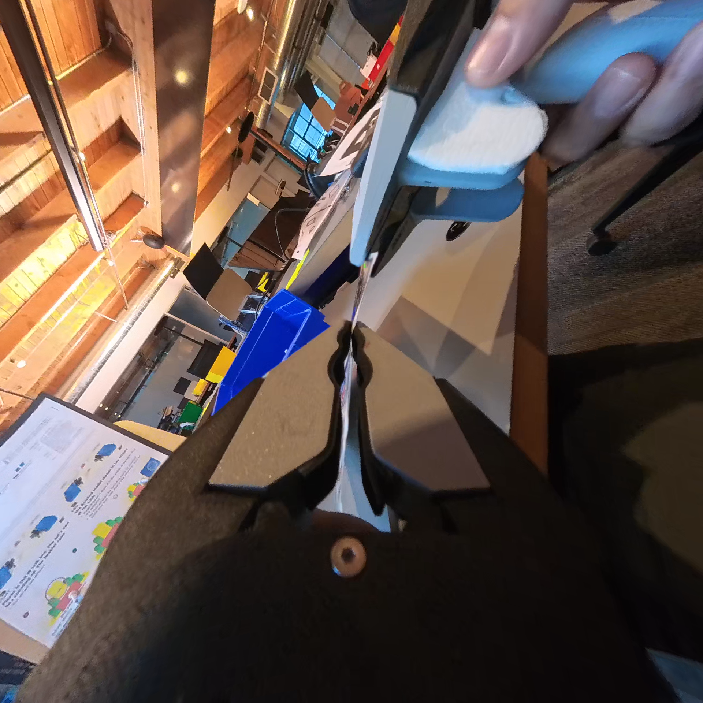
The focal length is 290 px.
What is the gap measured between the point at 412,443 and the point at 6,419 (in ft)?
22.487

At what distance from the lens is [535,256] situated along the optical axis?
0.202 metres

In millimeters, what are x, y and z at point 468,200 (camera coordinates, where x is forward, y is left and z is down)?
(142, -57, -73)

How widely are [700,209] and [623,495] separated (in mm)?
1040

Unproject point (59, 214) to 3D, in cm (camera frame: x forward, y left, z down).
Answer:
(384.9, 381.0, -178.5)

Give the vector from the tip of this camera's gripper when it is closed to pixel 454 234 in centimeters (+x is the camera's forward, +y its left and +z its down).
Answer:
(13.3, -10.0, -9.8)

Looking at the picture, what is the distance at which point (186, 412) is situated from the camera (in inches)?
76.96

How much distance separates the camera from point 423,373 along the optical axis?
0.321 feet

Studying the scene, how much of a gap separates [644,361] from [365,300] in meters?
0.291

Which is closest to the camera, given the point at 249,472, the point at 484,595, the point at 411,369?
the point at 484,595

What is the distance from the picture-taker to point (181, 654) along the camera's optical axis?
1.57 inches

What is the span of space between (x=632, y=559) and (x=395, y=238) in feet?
0.631

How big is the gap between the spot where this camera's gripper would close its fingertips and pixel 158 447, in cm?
60.8

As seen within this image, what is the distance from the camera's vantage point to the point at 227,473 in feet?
0.220

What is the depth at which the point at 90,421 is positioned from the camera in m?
0.605

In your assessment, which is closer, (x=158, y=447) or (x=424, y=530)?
(x=424, y=530)

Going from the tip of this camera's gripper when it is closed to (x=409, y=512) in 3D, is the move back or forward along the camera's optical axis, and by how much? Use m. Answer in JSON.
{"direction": "back", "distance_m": 0.084}

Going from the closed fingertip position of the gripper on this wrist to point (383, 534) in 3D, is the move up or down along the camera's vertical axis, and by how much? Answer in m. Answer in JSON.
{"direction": "down", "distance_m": 0.048}

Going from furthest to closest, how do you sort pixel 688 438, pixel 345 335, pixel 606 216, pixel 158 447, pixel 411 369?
pixel 606 216
pixel 158 447
pixel 688 438
pixel 345 335
pixel 411 369

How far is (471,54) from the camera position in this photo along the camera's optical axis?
0.105 metres

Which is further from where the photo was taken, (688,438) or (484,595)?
(688,438)

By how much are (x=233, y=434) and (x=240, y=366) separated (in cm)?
65.0

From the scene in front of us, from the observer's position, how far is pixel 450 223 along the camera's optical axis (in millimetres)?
307

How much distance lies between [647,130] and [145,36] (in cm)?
526.3

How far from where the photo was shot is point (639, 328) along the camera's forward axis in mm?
734

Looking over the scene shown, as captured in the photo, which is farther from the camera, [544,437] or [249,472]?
[544,437]

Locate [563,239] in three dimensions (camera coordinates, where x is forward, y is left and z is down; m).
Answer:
(1.063, -0.764, -0.405)
